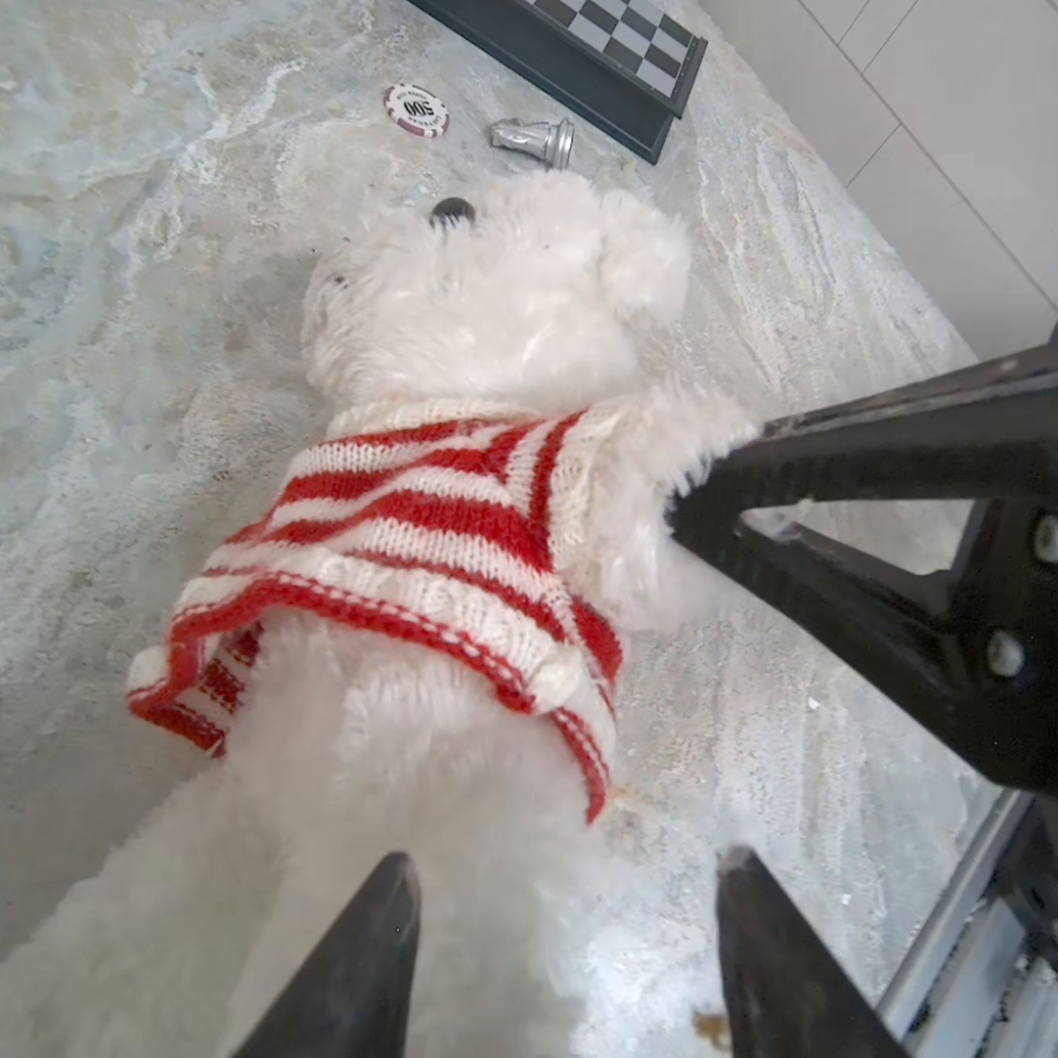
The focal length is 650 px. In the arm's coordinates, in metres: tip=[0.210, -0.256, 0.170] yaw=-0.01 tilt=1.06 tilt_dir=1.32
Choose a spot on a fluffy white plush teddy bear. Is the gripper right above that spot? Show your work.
Fluffy white plush teddy bear: at (386, 656)
Spot straight below the gripper: (369, 917)
Gap right in the picture ~ -0.024 m, after correcting for the viewing angle (in raw pixels, the point is right of the landing spot)
Gap up in the picture ~ 0.040 m
Picture right, in the arm's axes = (cos(yaw), sin(yaw)) = (cos(-0.01), sin(-0.01)) = (1.000, -0.010)
Picture up, in the arm's axes = (-sin(yaw), cos(yaw)) = (0.010, 1.000)
Move = gap right * picture right + gap up * picture up = -0.024 * (1.000, -0.010) + 0.040 * (0.010, 1.000) = (-0.024, 0.040) m
Goal = tip + move = (0.210, -0.256) + (-0.024, 0.040) = (0.186, -0.216) m
Length of the move = sqrt((-0.024)**2 + 0.040**2) = 0.047 m
Lined up (within 0.02 m)? 0.047 >= 0.02, so no
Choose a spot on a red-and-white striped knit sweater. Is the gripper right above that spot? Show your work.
Red-and-white striped knit sweater: at (418, 534)
Spot straight below the gripper: (369, 917)
Gap right in the picture ~ -0.022 m, after correcting for the viewing angle (in raw pixels, the point is right of the landing spot)
Gap up in the picture ~ 0.062 m
Picture right, in the arm's axes = (cos(yaw), sin(yaw)) = (cos(-0.01), sin(-0.01)) = (1.000, -0.010)
Picture up, in the arm's axes = (-sin(yaw), cos(yaw)) = (0.010, 1.000)
Move = gap right * picture right + gap up * picture up = -0.022 * (1.000, -0.010) + 0.062 * (0.010, 1.000) = (-0.021, 0.062) m
Goal = tip + move = (0.210, -0.256) + (-0.021, 0.062) = (0.189, -0.194) m
Length of the move = sqrt((-0.021)**2 + 0.062**2) = 0.065 m
Lined up (within 0.02 m)? 0.065 >= 0.02, so no
